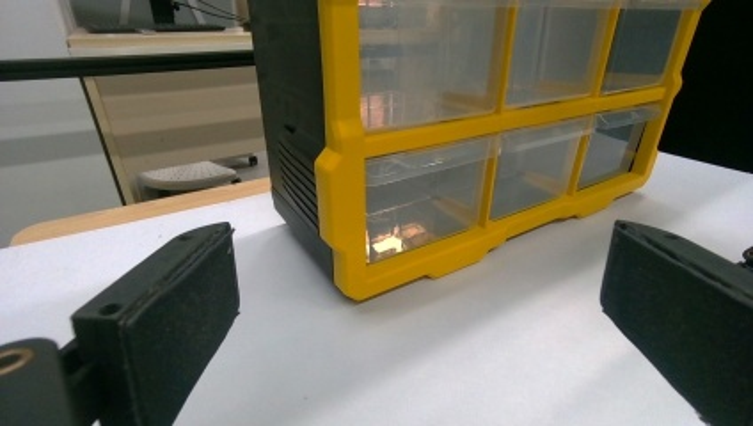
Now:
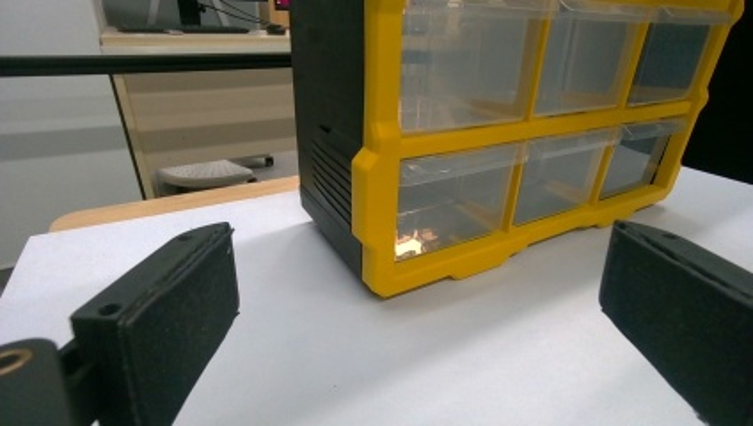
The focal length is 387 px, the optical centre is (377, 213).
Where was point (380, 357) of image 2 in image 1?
[354, 364]
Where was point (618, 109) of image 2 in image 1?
[592, 97]
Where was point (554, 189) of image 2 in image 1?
[531, 181]
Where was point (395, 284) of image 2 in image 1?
[368, 287]
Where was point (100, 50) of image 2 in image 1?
[68, 52]
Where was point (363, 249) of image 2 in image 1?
[333, 252]
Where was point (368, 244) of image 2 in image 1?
[337, 247]
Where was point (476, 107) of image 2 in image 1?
[445, 101]
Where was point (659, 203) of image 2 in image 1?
[638, 190]
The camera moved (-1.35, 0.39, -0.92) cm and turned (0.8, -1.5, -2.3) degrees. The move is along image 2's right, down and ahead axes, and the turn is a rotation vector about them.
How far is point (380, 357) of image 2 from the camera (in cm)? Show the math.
Same point in image 1: (354, 364)
Lens distortion: small
Without the rotation = (354, 364) rotated by (-0.8, 1.5, 2.3) degrees = (358, 369)
Shift in x = 358 - 380 = -22 px
Pixels from centre = 358 - 377 = -19 px
Depth = (focal length * move right - pixels from centre * move ahead) / shift = (387 * (-1.35) - (-19) * (-0.92)) / (-22) = (-522.45 - 17.48) / (-22) = -539.93 / (-22) = 24.5 cm
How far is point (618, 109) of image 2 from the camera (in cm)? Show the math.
Same point in image 1: (592, 97)
Lens distortion: small
Without the rotation = (592, 97) rotated by (-0.8, 1.5, 2.3) degrees = (609, 110)
Shift in x = 609 - 618 = -9 px, too small to triangulate
Depth by eye: about 34.0 cm
